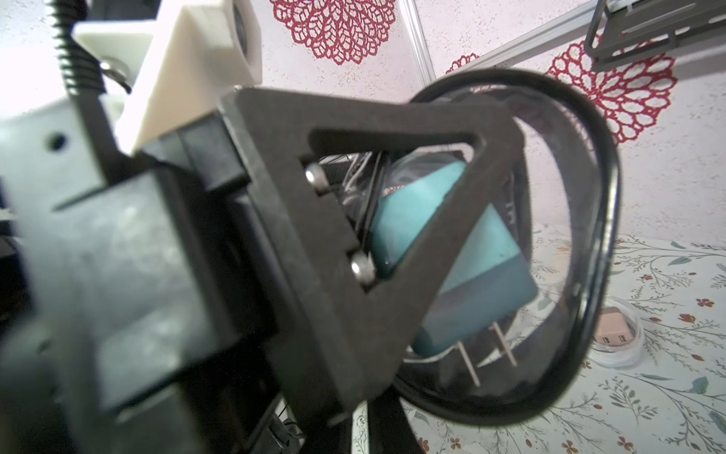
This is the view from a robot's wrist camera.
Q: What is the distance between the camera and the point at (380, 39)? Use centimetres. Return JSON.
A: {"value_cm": 71.4}
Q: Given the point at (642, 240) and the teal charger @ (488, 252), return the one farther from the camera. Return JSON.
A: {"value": "point at (642, 240)"}
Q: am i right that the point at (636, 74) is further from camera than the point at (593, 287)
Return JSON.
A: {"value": true}
